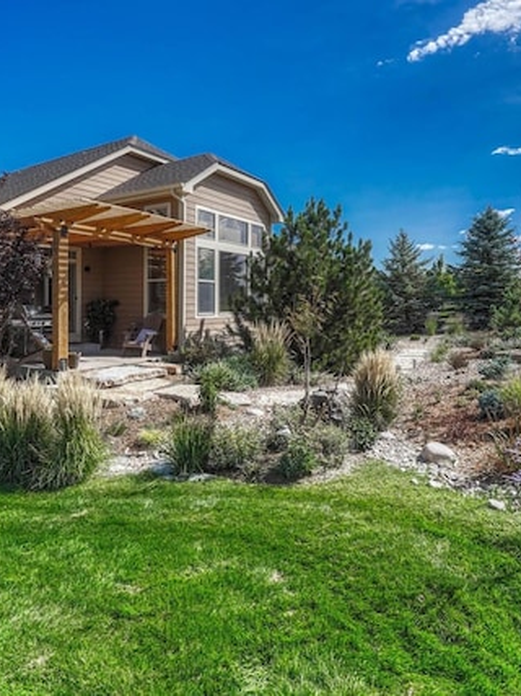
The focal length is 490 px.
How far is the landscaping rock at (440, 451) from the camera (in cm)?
525.2
